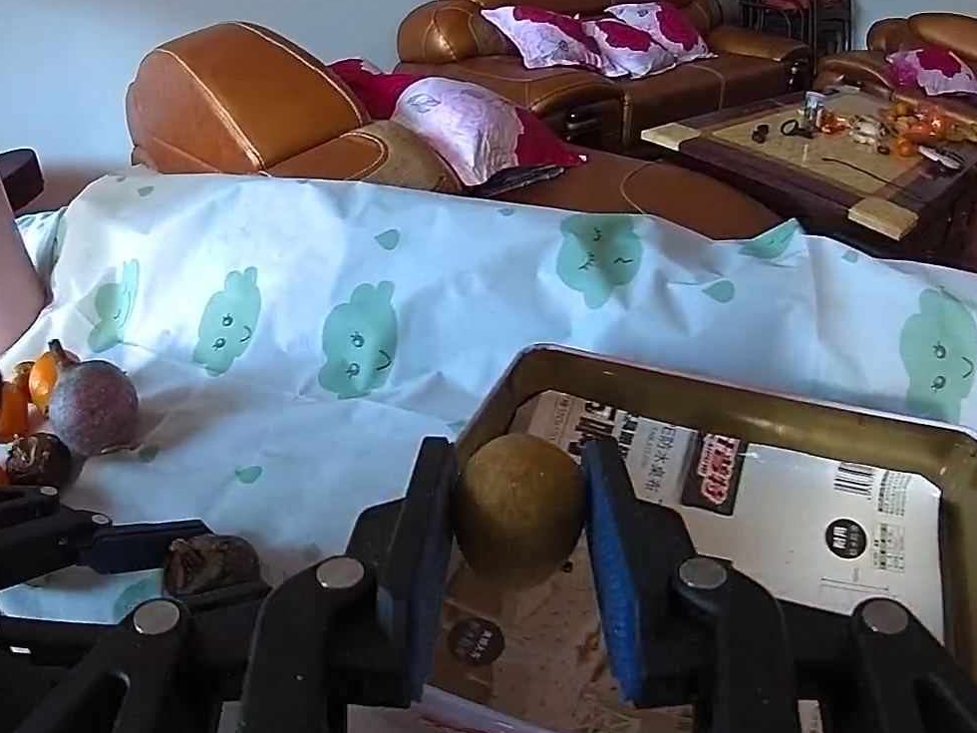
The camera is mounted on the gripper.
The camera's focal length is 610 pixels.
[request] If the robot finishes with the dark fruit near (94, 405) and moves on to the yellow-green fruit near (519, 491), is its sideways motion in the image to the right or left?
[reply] right
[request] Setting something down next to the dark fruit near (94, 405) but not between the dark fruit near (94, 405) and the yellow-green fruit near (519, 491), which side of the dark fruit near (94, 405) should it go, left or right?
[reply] left
